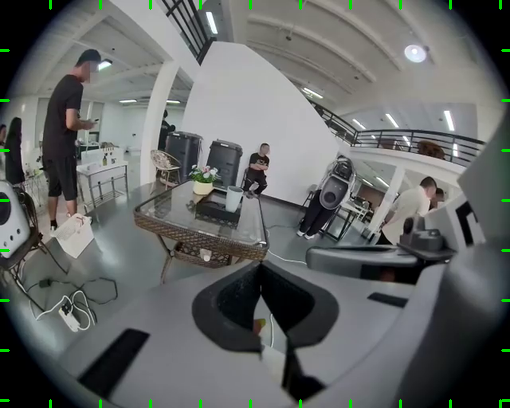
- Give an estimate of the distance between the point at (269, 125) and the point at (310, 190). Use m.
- 1.93 m.
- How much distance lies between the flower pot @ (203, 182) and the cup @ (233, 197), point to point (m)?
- 0.30 m.
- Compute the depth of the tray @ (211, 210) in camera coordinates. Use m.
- 0.56 m.
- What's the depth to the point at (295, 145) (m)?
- 2.67 m.
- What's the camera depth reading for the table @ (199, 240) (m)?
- 0.43 m.
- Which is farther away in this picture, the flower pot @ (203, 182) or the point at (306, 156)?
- The point at (306, 156).
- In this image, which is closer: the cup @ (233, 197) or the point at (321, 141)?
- The cup @ (233, 197).
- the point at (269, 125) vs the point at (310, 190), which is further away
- The point at (310, 190).
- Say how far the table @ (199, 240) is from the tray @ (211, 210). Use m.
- 0.17 m.
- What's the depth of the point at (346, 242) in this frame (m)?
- 2.18 m.
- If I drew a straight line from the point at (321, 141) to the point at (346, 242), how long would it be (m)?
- 2.49 m.
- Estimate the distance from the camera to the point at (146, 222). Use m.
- 0.39 m.
